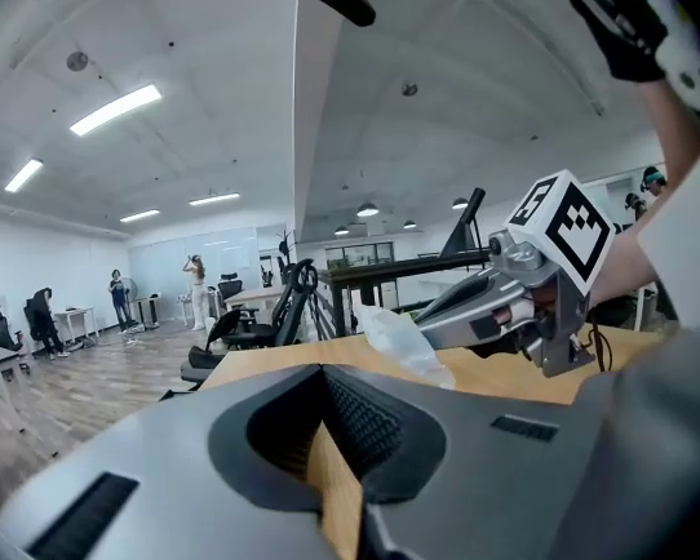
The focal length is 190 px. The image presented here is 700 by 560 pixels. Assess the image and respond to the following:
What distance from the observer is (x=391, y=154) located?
428.4cm

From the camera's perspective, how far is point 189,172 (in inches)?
130.16

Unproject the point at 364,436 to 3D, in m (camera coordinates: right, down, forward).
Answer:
(0.009, 0.076, 0.081)

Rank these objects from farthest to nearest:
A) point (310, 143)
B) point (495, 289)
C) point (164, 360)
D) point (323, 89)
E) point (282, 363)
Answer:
point (164, 360) > point (310, 143) > point (323, 89) > point (282, 363) > point (495, 289)

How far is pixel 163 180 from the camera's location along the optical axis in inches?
123.38

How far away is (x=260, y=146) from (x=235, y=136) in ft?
2.039

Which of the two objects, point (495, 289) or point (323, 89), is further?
point (323, 89)

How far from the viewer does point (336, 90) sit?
2.223m

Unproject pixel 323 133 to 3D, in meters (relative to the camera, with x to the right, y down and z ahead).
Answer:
(-0.453, -2.852, 3.185)

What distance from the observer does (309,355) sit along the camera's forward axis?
642 mm

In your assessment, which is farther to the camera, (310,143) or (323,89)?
(310,143)

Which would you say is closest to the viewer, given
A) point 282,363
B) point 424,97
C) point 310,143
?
point 282,363

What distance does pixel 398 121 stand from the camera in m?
3.150

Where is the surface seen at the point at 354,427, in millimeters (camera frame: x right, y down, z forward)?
(4, 74, 86)

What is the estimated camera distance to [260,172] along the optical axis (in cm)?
429.8

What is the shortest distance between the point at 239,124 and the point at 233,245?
127.85 inches

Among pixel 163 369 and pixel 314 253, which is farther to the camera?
pixel 314 253

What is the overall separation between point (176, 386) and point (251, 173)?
191.79 inches

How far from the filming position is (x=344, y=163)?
433.0 cm

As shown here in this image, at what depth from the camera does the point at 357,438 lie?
84 mm

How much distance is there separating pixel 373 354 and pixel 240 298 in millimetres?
2255

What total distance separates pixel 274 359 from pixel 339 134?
4.170 m

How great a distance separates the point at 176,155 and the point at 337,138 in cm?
338.8
